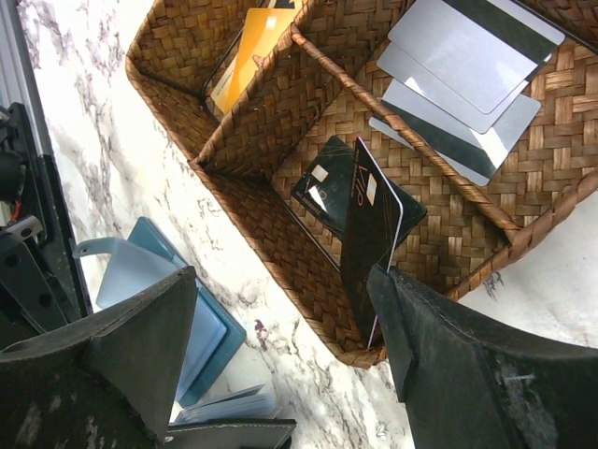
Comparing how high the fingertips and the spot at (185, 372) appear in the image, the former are higher.
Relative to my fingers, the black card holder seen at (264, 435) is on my left.
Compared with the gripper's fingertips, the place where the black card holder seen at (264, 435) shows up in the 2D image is lower.
